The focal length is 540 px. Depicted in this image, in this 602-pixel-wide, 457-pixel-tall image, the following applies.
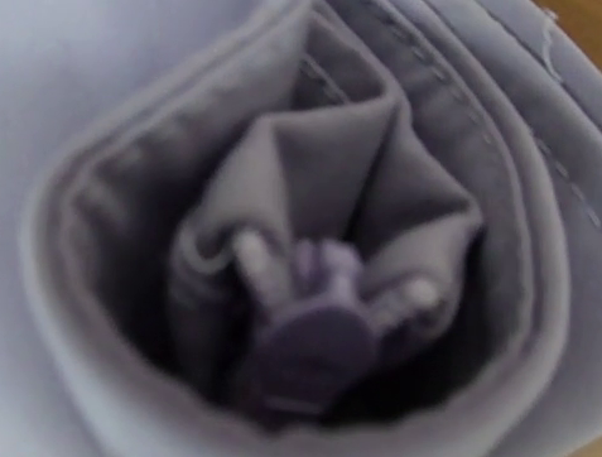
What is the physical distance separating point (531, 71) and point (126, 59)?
64 mm

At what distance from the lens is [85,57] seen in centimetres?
7.1

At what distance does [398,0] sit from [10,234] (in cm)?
6.9

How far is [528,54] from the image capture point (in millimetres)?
78

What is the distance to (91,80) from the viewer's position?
0.235ft

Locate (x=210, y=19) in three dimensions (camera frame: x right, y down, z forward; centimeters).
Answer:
(-1.2, -3.0, 7.1)

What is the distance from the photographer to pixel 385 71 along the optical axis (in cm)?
7.0

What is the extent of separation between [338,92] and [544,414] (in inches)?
2.82

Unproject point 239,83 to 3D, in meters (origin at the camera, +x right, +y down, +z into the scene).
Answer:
(-0.007, -0.018, 0.065)

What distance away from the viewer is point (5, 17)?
0.07 metres

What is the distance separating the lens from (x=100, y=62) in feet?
0.23

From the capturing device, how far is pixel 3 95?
0.07m

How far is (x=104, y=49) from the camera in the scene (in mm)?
71

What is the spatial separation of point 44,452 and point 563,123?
106mm

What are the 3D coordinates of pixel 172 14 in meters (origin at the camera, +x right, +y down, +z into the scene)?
(-0.018, -0.031, 0.071)

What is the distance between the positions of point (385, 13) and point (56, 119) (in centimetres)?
5.1

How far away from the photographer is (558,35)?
0.254 ft
